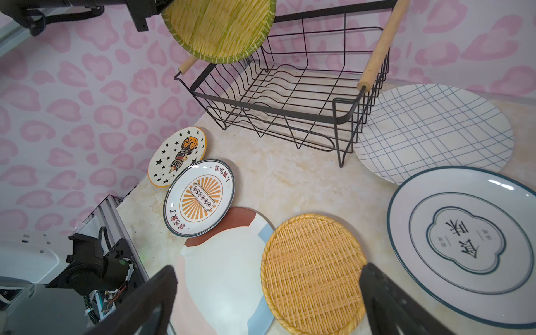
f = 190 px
- Compute the distance along the gripper's forward axis from the finger tips to the orange weave plate @ <313, 272>.
- The orange weave plate @ <313, 272>: 14.9 cm.
- Need the left-right offset of the flower outline plate @ <464, 241> wrt the fingertips.
- About 30.0 cm right, I think.
- Which side would I find the orange weave plate @ <313, 272> on relative to my fingers, left or right?
- Right, as far as I can tell.
- Fingertips: closer than 60 cm to the grid plate @ <435, 133>?
- Yes.
